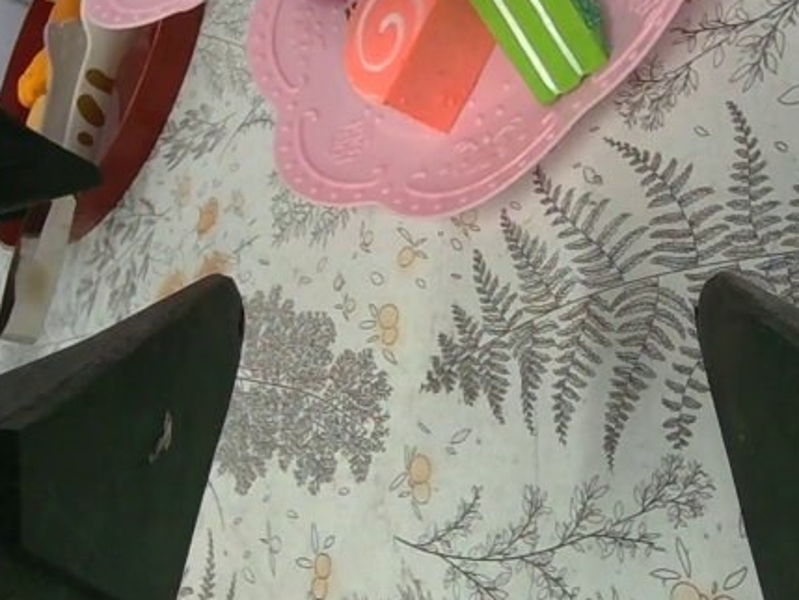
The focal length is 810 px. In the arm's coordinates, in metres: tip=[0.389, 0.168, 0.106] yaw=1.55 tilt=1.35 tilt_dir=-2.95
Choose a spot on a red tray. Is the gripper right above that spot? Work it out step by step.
Red tray: at (149, 77)
Going straight down, the gripper lands at: (723, 366)
Gap right in the image ≈ -0.333 m
Gap up in the image ≈ 0.212 m
Image right, in the arm's axes = (cos(yaw), sin(yaw)) = (cos(1.55), sin(1.55)) = (0.021, 1.000)
Image up, in the arm's axes = (-sin(yaw), cos(yaw)) = (-1.000, 0.021)
Move = gap right × image right + gap up × image up = -0.333 × (0.021, 1.000) + 0.212 × (-1.000, 0.021) = (-0.219, -0.329) m
Target = tip + move = (0.389, 0.168) + (-0.219, -0.329) = (0.170, -0.161) m
Distance to move = √((-0.219)² + (-0.329)²) = 0.395 m
Lined up (within 0.02 m)? 0.395 ≥ 0.02, so no
